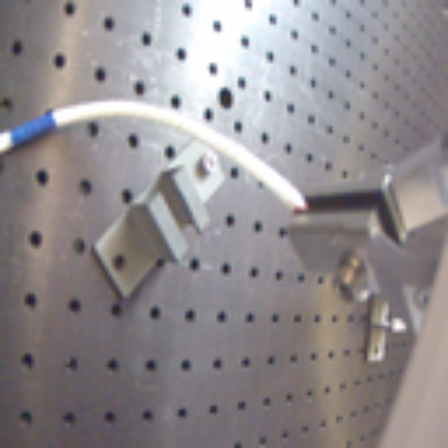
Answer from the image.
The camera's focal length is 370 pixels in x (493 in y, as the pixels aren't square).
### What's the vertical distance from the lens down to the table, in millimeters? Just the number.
198

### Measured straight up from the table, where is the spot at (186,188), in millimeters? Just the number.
28

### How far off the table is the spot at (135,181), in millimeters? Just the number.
0

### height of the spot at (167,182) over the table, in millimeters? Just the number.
18

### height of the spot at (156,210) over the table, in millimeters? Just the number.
29

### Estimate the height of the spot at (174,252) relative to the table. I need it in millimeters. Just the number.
29

